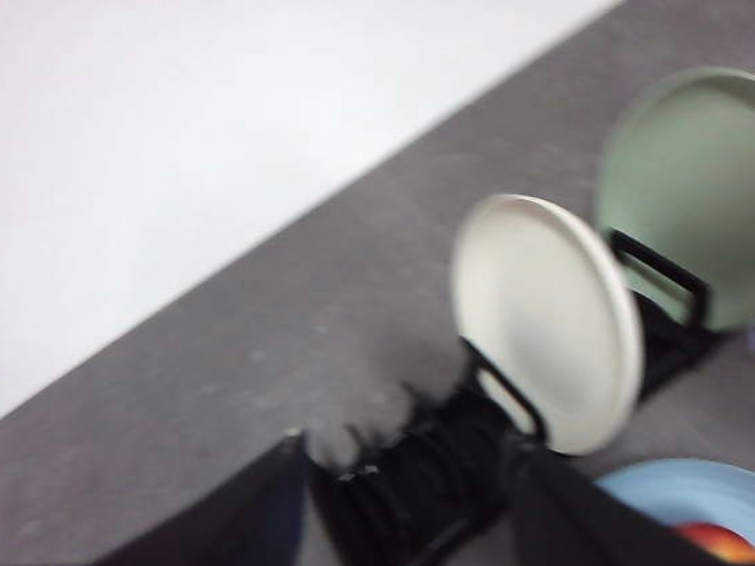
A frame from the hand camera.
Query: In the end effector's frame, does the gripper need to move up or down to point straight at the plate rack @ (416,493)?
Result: Down.
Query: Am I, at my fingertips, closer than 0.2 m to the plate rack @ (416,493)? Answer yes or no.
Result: No.
